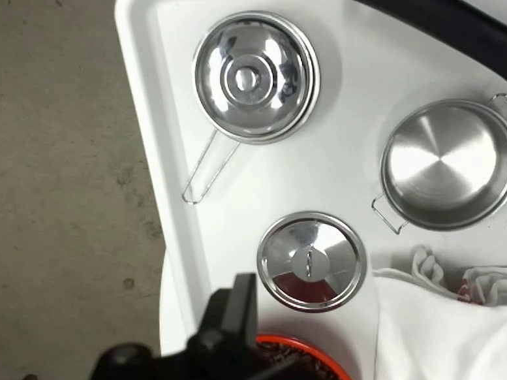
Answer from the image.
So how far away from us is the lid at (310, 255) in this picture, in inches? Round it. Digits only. 17
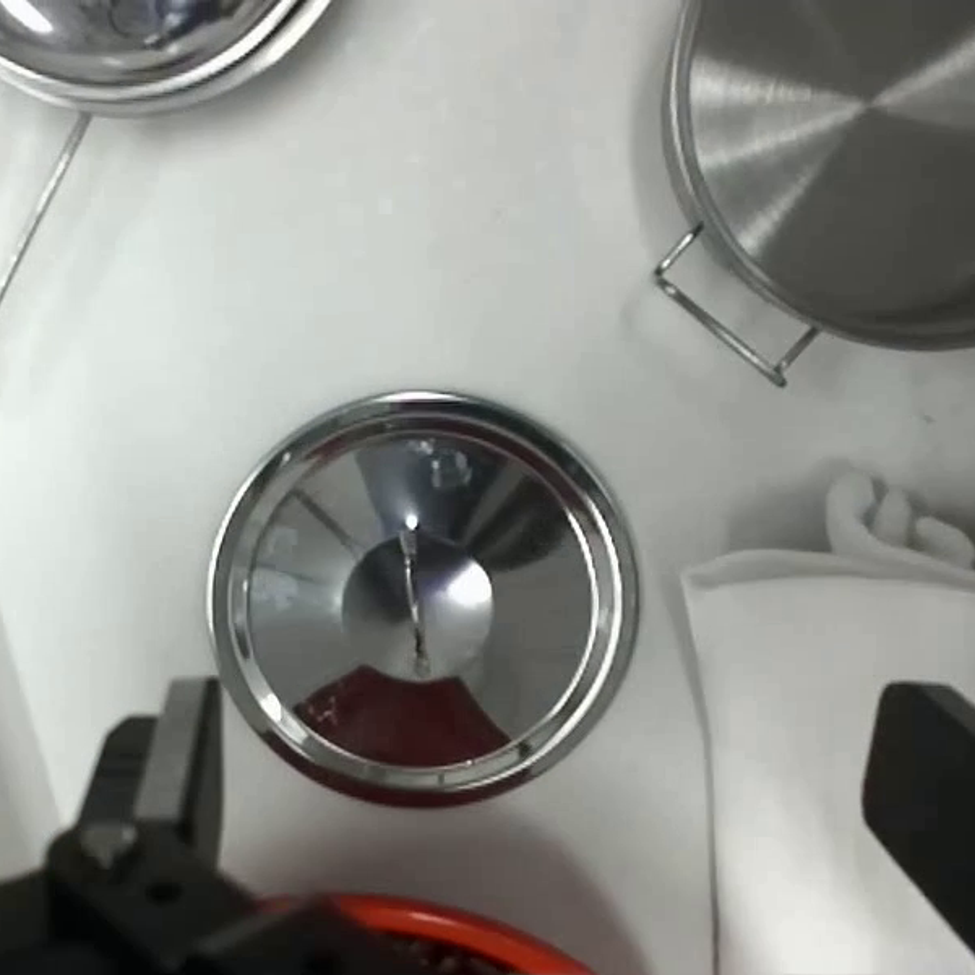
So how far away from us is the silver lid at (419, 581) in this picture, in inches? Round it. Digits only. 11
